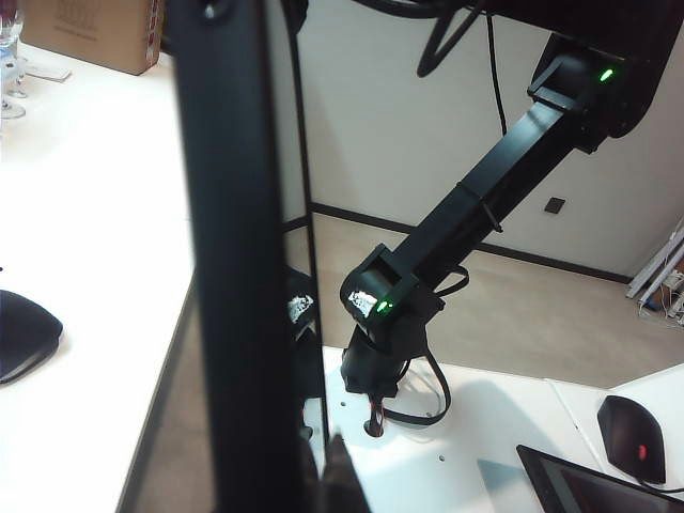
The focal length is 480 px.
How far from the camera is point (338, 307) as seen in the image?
6.010 ft

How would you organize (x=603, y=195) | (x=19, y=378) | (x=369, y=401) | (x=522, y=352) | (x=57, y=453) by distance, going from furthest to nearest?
(x=603, y=195) > (x=522, y=352) > (x=369, y=401) > (x=19, y=378) > (x=57, y=453)

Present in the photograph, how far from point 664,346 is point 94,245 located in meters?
2.607

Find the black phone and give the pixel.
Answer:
(231, 268)

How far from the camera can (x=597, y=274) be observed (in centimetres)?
274.0

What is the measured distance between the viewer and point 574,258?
8.785 feet

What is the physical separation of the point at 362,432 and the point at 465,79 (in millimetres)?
1943

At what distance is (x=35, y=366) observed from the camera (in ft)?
1.310

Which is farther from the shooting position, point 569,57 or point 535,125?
point 535,125

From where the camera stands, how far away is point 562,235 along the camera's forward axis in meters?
2.580

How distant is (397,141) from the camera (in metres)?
2.236

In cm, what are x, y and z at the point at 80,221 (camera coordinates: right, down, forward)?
(-31.9, -4.3, 57.6)

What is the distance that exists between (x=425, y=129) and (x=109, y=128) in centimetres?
162.9

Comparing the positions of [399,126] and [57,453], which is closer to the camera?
[57,453]

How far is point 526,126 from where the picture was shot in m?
0.408

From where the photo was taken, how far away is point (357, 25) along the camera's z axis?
1.955 m

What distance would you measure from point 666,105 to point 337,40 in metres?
1.507

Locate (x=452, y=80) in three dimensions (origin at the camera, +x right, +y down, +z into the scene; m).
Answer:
(0.435, -0.761, 2.090)
